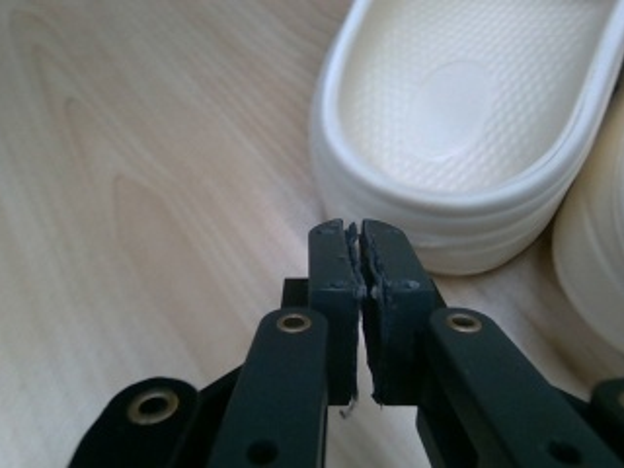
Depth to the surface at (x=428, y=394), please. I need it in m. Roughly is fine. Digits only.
0.07
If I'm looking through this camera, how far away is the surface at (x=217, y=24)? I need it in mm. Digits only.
217
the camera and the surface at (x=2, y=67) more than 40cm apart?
no
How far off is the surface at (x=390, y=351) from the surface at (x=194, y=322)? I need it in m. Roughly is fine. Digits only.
0.09
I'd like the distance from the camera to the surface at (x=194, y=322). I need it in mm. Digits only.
149
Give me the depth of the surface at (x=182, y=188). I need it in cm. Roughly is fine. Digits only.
18
